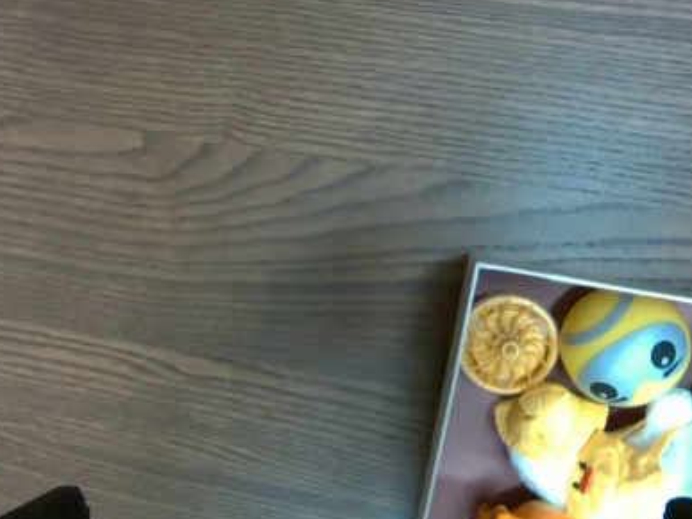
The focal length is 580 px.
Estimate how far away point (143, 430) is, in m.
0.353
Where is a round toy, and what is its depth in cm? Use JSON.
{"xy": [628, 344], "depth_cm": 25.5}
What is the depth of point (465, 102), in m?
0.307
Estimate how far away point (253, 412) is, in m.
0.343
